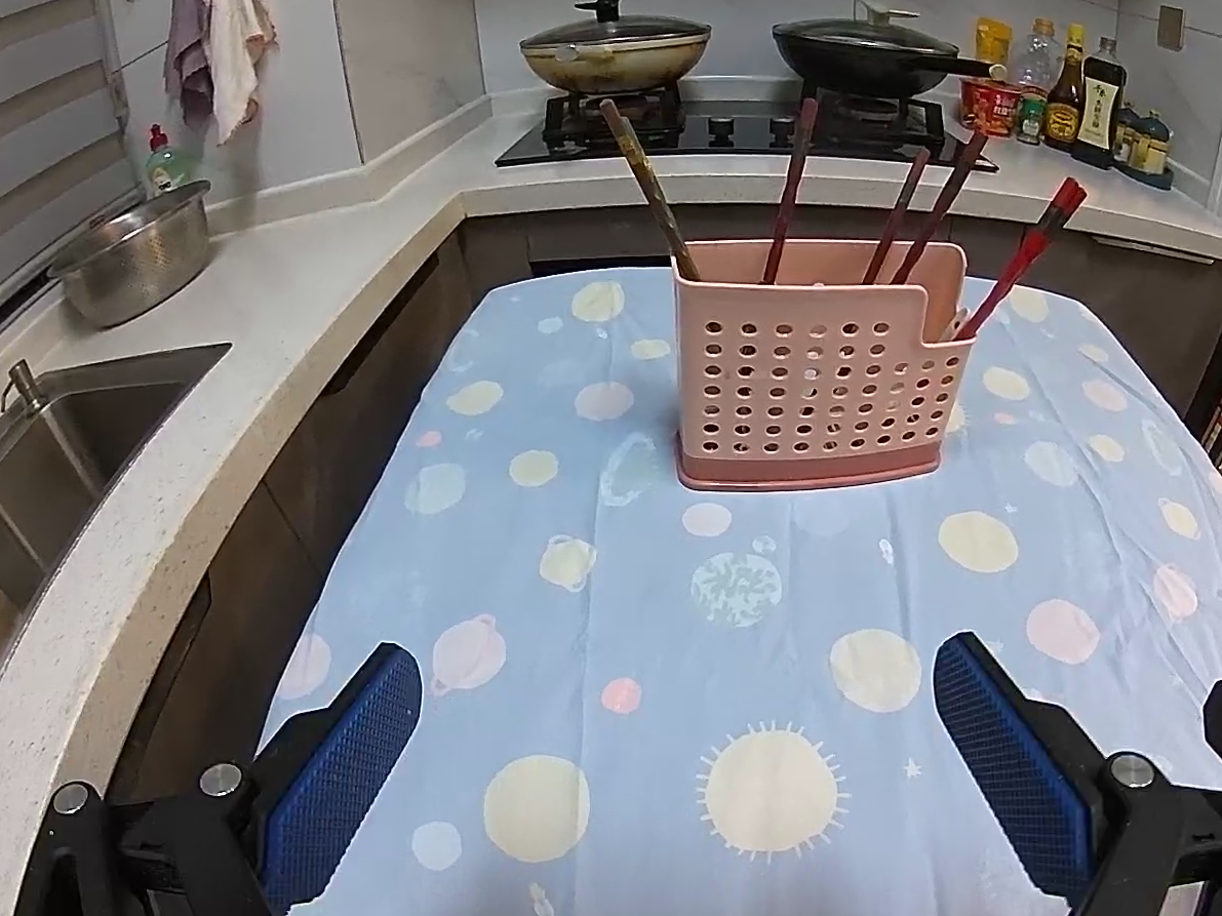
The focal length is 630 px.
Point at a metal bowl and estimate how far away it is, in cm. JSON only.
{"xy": [148, 251], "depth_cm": 55.3}
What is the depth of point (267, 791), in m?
0.063
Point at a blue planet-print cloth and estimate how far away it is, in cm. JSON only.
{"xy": [683, 830], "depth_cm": 24.6}
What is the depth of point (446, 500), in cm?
40.3
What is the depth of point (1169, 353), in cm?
86.6
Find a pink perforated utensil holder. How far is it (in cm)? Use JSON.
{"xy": [815, 381], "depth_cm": 35.3}
